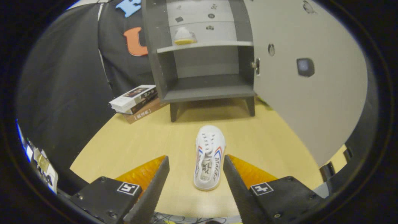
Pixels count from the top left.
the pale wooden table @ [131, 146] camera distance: 40 centimetres
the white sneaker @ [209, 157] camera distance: 31 centimetres
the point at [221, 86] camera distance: 51 centimetres
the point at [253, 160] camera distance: 30 centimetres
